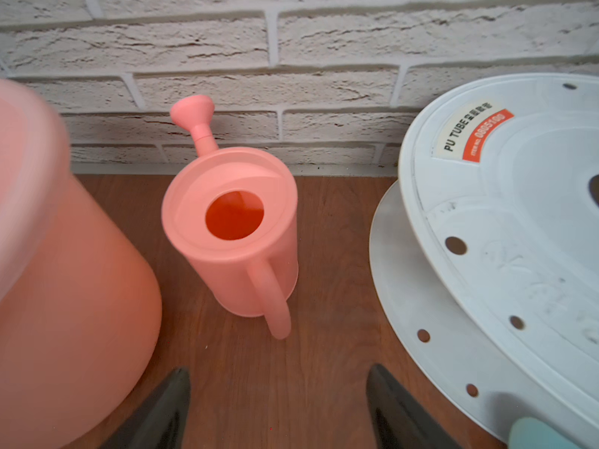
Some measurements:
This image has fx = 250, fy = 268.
### is it lined up with the pink watering can at x=231, y=197 within 2 centimetres or not
nope

